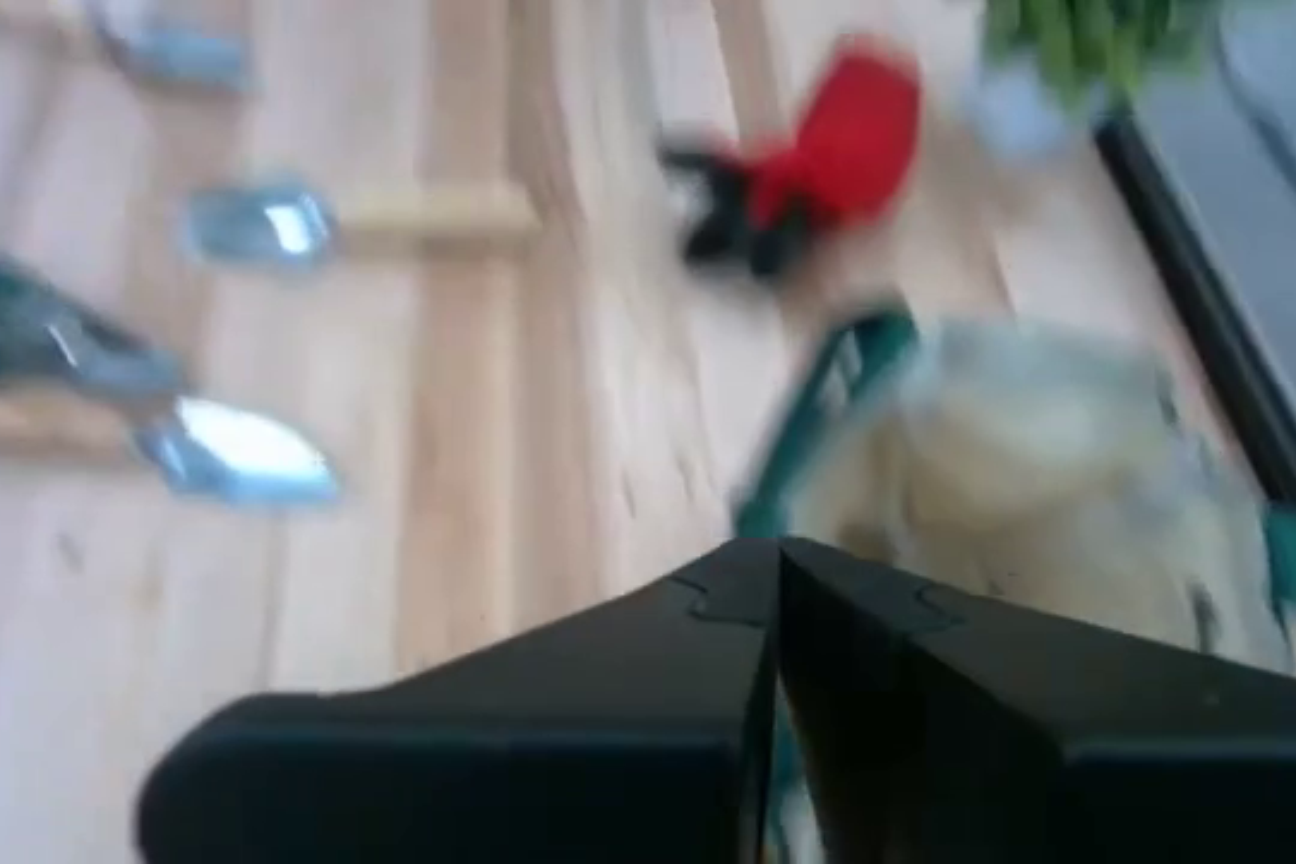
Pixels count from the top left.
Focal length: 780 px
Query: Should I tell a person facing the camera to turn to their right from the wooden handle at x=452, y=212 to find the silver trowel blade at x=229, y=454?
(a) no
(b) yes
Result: b
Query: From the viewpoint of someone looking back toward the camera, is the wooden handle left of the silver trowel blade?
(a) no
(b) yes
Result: b
